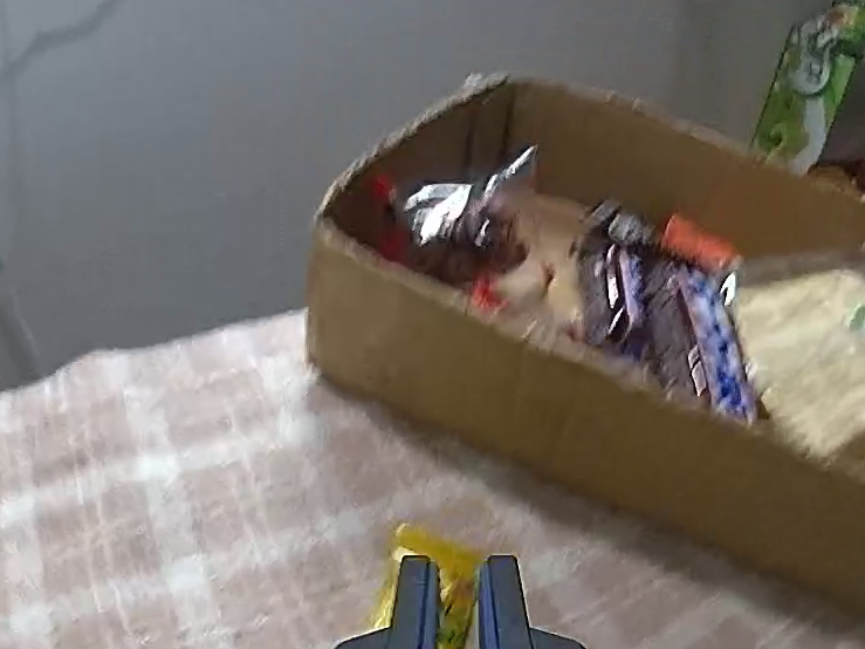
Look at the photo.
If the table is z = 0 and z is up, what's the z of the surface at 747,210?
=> roughly 0.035 metres
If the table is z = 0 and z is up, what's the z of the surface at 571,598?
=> roughly 0.000 metres
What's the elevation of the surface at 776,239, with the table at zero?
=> roughly 0.028 metres
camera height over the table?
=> roughly 0.178 metres
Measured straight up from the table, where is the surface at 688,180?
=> roughly 0.038 metres
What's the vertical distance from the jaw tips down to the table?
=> roughly 0.061 metres
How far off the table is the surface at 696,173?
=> roughly 0.042 metres
